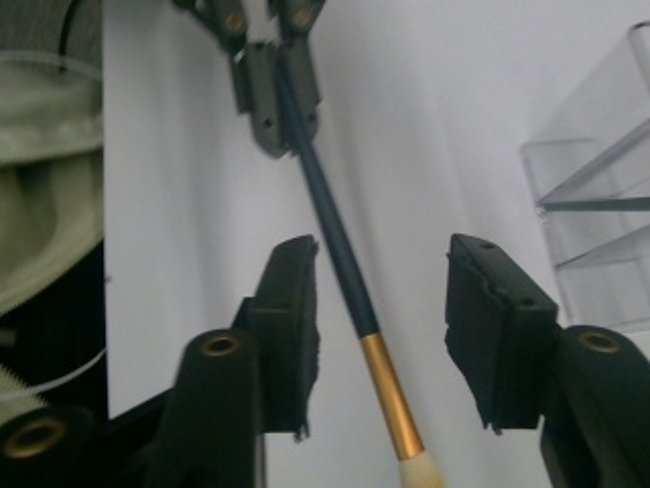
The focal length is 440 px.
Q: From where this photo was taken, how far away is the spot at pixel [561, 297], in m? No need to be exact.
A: 0.25 metres
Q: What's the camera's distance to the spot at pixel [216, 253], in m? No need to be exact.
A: 0.25 metres
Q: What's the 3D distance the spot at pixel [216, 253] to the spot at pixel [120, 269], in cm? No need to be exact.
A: 5 centimetres
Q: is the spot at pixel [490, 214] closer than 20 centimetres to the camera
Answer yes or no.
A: no
